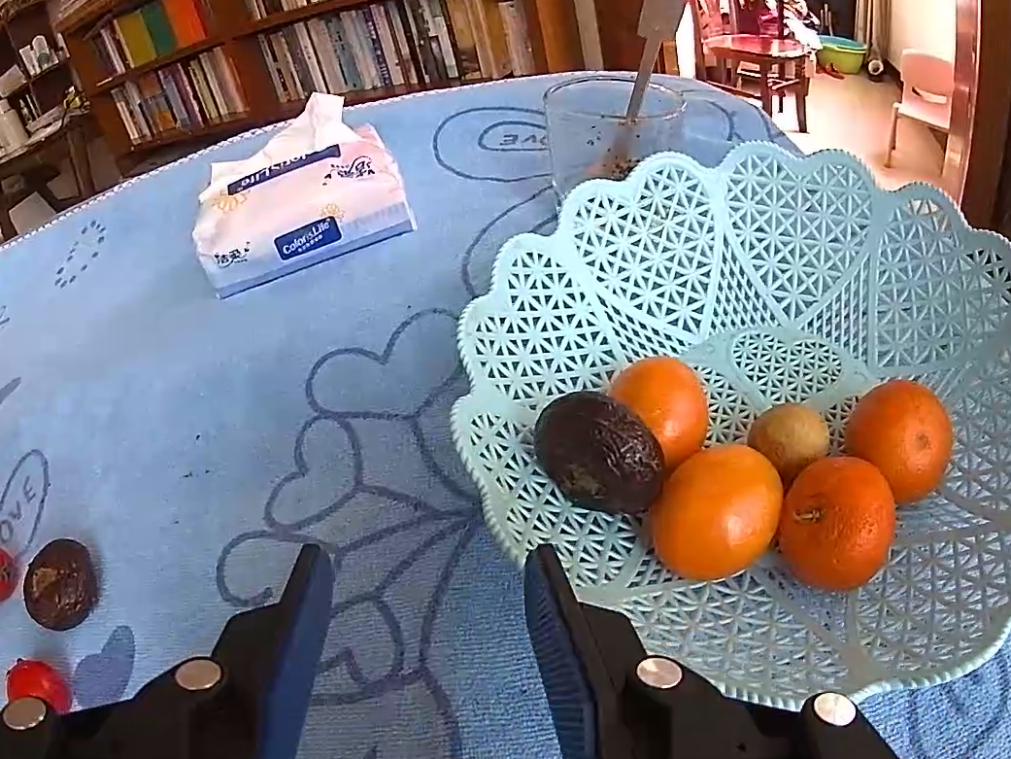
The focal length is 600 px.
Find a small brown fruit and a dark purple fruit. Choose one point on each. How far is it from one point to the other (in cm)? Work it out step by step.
Small brown fruit: at (788, 435), depth ≈ 15.8 cm
Dark purple fruit: at (599, 453), depth ≈ 15.8 cm
Offset across the image ≈ 6.3 cm
Depth offset = 15.8 - 15.8 = 0.0 cm
Total distance = √(offset across the image² + depth offset²) = √(6.3² + 0.0²) = 6.3 cm
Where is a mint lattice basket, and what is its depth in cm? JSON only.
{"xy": [798, 282], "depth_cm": 21.1}
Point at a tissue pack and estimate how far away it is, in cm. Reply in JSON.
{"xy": [281, 212], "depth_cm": 31.8}
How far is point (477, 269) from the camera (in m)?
0.294
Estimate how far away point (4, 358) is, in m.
0.379
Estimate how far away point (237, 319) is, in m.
0.321
